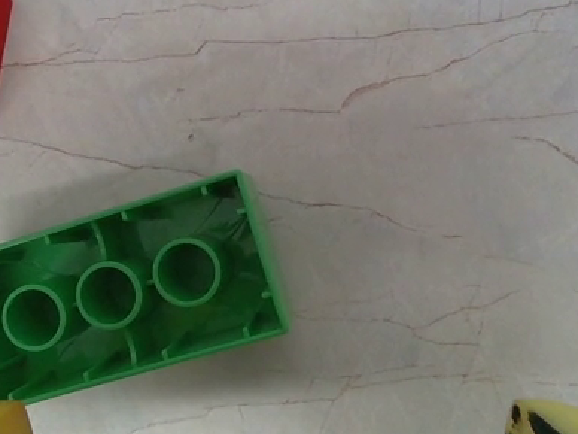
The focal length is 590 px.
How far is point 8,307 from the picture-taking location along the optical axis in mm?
111

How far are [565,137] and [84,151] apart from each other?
0.348ft

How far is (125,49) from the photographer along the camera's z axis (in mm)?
132

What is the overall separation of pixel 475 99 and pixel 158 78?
7.0cm

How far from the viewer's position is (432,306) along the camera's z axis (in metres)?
0.128

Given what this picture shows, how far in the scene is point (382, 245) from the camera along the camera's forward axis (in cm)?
12.9

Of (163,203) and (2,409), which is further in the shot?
(163,203)

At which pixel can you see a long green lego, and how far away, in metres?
(113, 287), 0.119 metres

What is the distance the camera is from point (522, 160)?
0.127 m

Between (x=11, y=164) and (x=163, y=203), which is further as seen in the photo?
(x=11, y=164)

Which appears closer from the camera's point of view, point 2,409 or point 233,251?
point 2,409

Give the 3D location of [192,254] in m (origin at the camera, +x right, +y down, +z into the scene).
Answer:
(-0.020, 0.008, 0.120)

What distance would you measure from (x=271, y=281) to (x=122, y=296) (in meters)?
0.035

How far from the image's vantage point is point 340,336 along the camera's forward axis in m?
0.129

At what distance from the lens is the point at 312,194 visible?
0.130 m

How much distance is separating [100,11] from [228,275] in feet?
0.224

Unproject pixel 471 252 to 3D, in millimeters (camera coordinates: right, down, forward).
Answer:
(39, 8, 128)

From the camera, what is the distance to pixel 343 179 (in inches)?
5.09
